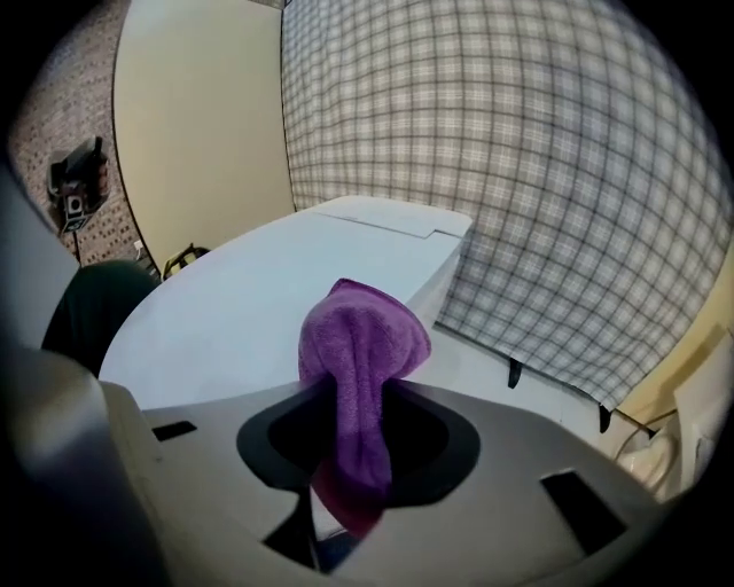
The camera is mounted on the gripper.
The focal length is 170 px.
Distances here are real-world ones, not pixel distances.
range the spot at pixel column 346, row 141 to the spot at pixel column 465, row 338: 93.6 centimeters
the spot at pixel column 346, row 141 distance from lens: 54.9 centimeters
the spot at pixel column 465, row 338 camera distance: 66.7 centimeters
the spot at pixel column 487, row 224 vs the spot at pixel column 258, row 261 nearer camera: the spot at pixel column 258, row 261
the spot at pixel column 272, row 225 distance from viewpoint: 37.3 centimeters
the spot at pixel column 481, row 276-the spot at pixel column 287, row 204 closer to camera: the spot at pixel column 481, row 276
